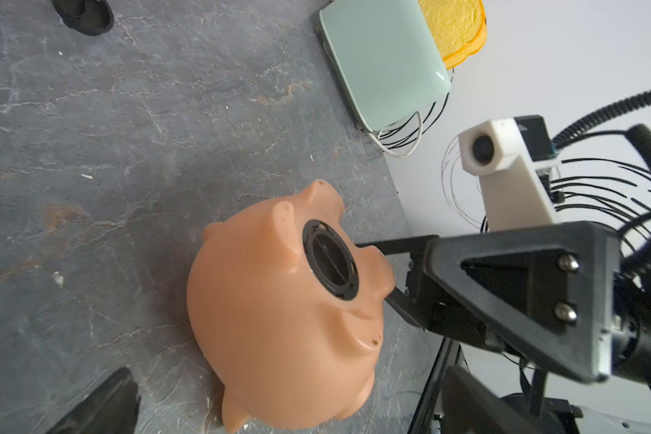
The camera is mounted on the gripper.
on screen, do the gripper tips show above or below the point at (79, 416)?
In the picture, the gripper tips are above the point at (79, 416).
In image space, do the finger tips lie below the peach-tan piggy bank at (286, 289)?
Yes.
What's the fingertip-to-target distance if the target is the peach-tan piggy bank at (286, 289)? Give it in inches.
1.8 inches in a straight line.
